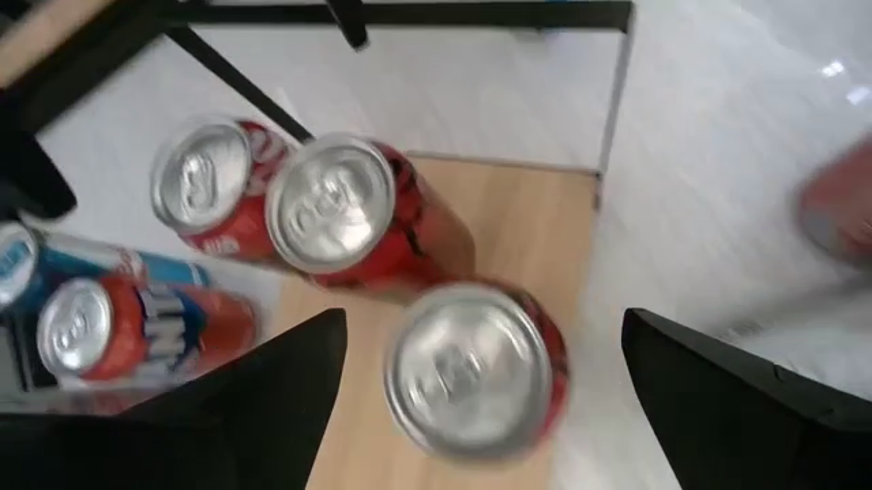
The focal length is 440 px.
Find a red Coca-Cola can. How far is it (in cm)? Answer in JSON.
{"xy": [222, 157], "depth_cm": 18.8}
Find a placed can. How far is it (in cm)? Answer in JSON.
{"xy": [477, 366], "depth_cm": 13.8}
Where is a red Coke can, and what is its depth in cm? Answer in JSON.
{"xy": [837, 192], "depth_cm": 22.5}
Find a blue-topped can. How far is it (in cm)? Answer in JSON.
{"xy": [44, 257], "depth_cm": 25.9}
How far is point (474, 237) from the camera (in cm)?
27.5
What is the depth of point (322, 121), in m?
0.386
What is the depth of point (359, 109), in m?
0.378
